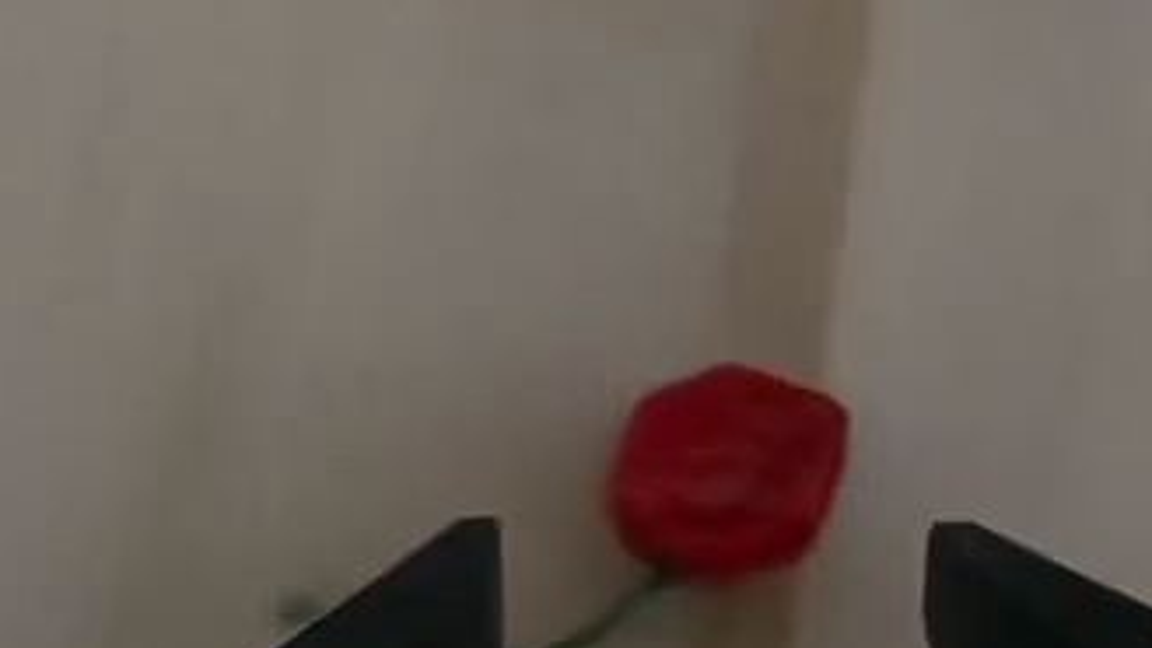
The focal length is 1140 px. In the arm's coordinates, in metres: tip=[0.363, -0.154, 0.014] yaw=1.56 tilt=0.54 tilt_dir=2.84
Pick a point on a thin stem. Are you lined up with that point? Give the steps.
Thin stem: at (590, 635)
Spot straight below the gripper: (693, 582)
Gap right in the image ~ -0.009 m
Gap up in the image ~ -0.005 m
Image right, in the arm's axes = (cos(yaw), sin(yaw)) = (cos(1.56), sin(1.56)) = (0.011, 1.000)
Image up, in the arm's axes = (-sin(yaw), cos(yaw)) = (-1.000, 0.011)
Move = gap right * image right + gap up * image up = -0.009 * (0.011, 1.000) + (-0.005) * (-1.000, 0.011) = (0.005, -0.009) m
Goal = tip + move = (0.363, -0.154) + (0.005, -0.009) = (0.368, -0.163) m
Length of the move = sqrt(0.005**2 + (-0.009)**2) = 0.010 m
Lined up (within 0.02 m)? 0.010 < 0.02, so yes
